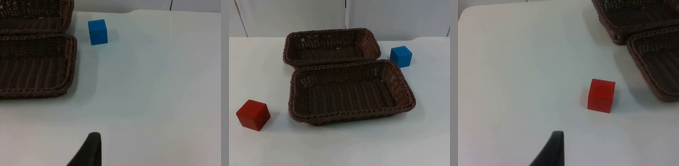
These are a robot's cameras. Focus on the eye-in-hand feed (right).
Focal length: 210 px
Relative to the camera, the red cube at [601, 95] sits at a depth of four hundred twenty millimetres.
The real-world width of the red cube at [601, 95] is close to forty-nine millimetres.
